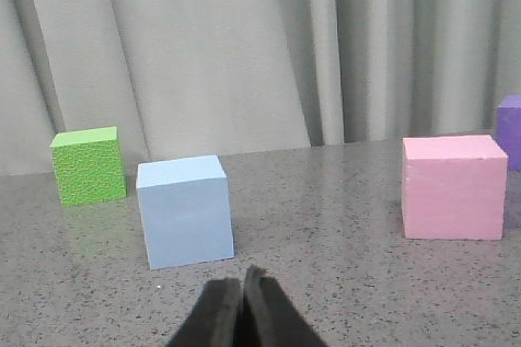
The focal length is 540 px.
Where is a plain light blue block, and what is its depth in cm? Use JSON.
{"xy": [182, 192], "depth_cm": 35.7}
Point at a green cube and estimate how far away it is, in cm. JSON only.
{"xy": [88, 161], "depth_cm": 50.5}
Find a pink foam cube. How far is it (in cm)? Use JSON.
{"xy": [454, 175], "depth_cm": 36.1}
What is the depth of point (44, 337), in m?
0.303
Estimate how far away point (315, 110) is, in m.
0.650
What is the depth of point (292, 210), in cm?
45.3
